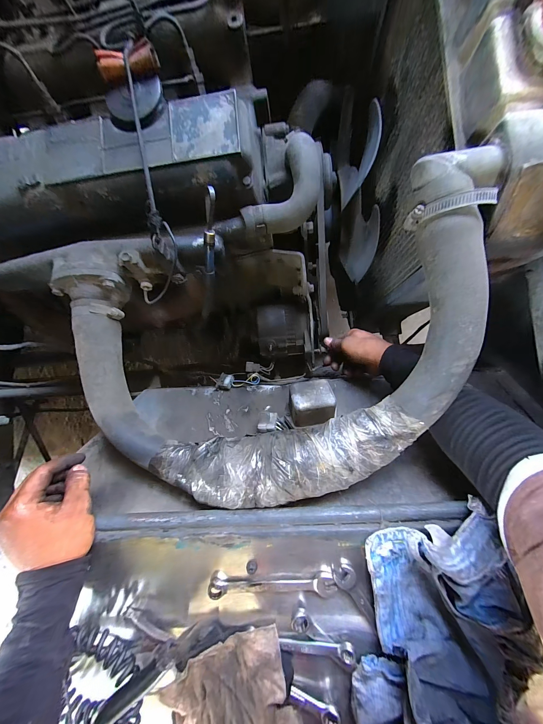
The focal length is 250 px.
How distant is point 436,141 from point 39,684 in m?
0.726

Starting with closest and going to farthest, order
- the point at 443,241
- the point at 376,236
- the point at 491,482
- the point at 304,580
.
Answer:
1. the point at 443,241
2. the point at 491,482
3. the point at 304,580
4. the point at 376,236

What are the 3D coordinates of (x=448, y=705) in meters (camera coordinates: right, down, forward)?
(0.174, 0.338, 0.248)

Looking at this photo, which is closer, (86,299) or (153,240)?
(153,240)

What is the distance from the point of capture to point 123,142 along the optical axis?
1.042ft

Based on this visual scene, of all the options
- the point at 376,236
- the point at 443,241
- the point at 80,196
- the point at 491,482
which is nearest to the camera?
the point at 443,241

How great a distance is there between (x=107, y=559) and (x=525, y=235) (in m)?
0.604

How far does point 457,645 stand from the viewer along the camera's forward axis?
266 mm

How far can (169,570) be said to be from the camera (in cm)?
34.1

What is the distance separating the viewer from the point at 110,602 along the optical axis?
0.316 metres

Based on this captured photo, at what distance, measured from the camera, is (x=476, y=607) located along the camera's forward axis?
0.791 feet

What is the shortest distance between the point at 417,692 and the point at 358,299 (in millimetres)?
613

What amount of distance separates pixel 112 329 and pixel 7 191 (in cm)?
22.0

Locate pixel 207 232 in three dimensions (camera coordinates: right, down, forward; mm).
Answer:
(-83, -169, 328)

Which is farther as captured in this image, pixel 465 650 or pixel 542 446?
pixel 465 650

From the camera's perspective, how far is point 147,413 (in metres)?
0.461

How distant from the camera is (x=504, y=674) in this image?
0.755ft

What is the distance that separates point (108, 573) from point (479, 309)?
51.7 cm

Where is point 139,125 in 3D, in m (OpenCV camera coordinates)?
(-0.160, -0.286, 0.304)

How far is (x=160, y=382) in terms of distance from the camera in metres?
0.710

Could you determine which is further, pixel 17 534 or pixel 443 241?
pixel 17 534

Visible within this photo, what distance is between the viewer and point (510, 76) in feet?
0.740

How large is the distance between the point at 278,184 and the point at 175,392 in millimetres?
412
